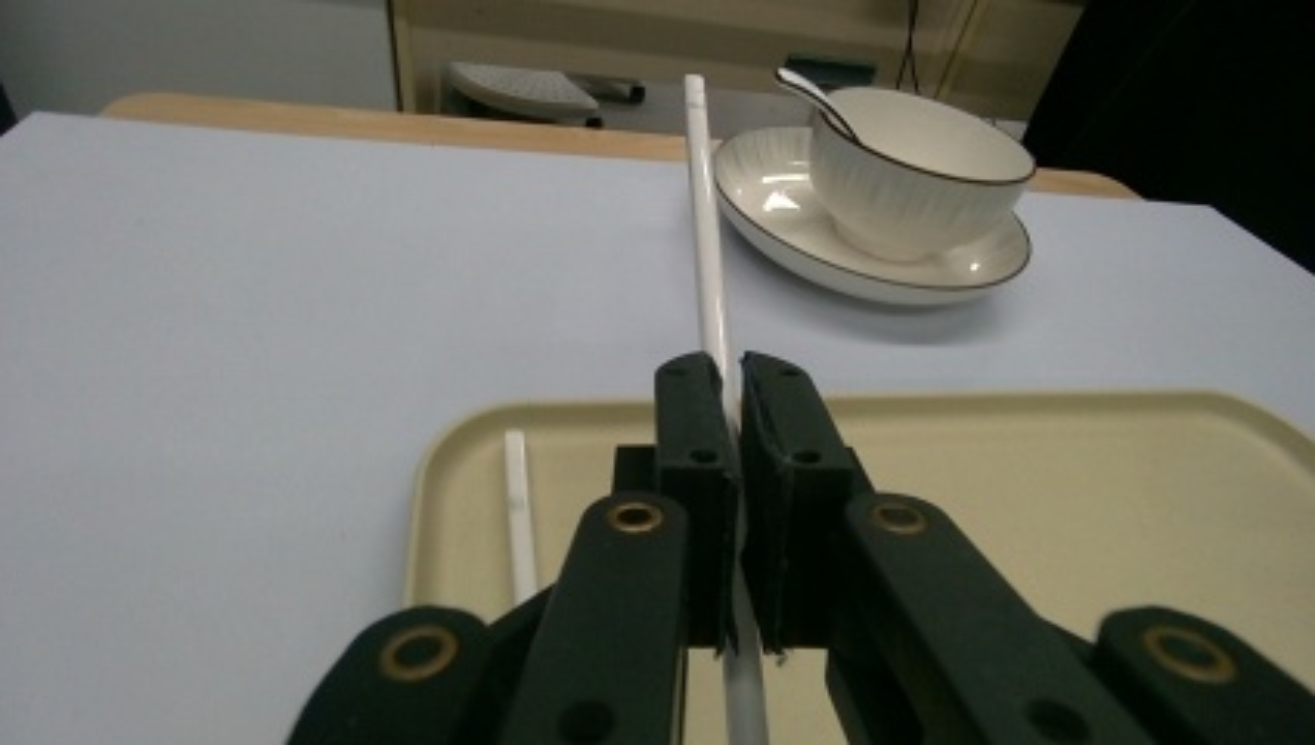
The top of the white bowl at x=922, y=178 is 0.07 m above the table.
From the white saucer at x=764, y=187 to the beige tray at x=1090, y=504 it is 0.24 m.
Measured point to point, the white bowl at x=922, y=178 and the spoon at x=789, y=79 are 0.08 m apart.
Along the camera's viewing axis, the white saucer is 0.40 m out.
